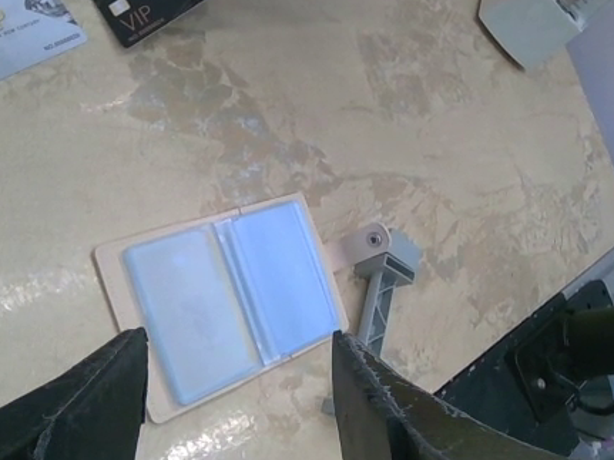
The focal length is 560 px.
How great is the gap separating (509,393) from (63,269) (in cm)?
38.5

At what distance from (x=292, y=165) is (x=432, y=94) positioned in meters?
0.196

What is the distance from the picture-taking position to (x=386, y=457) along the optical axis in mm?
84

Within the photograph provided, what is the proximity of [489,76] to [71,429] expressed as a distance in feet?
1.969

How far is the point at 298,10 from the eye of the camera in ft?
1.473

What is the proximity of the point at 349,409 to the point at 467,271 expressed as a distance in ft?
1.341

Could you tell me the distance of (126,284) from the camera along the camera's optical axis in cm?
30.6

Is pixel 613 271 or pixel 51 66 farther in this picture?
pixel 613 271

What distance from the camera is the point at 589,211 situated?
2.195ft

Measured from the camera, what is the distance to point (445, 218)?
0.499 m

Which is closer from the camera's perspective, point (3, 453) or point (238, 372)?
point (3, 453)

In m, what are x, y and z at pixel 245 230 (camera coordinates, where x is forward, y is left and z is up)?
(0.358, 0.040, 0.000)

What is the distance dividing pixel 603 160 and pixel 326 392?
21.20 inches

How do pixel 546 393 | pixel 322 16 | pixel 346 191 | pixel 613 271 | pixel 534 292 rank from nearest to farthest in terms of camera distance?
pixel 346 191, pixel 322 16, pixel 546 393, pixel 534 292, pixel 613 271

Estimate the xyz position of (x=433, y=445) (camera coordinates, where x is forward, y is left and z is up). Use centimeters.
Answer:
(7.4, -1.7, -2.9)

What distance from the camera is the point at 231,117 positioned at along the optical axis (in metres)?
0.382

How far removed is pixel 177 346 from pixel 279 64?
22.8 centimetres

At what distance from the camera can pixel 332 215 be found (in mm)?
419

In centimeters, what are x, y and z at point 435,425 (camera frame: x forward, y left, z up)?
(8.3, -1.9, -2.9)

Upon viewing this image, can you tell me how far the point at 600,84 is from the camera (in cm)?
73.4

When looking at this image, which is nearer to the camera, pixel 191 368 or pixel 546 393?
pixel 191 368

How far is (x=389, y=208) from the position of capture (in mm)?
459

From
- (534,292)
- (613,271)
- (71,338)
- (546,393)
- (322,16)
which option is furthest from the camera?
(613,271)
